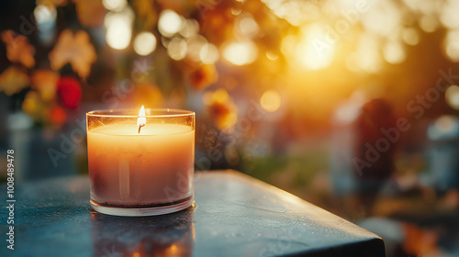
Question: Which has the lower depth value, the lit candle seen at x=140, y=161 or the glass rim? Return JSON.
Answer: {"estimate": "lit candle"}

Question: Can you estimate how long the candle holder base is, in centimetres? Return JSON.
Answer: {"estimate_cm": 7.1}

Question: Roughly how long would you say the glass rim is, in centimetres? Return JSON.
Answer: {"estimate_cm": 8.7}

Question: Before the grasp: does the lit candle seen at x=140, y=161 fit within a 20 centimeters grip aperture? Return JSON.
Answer: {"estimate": true}

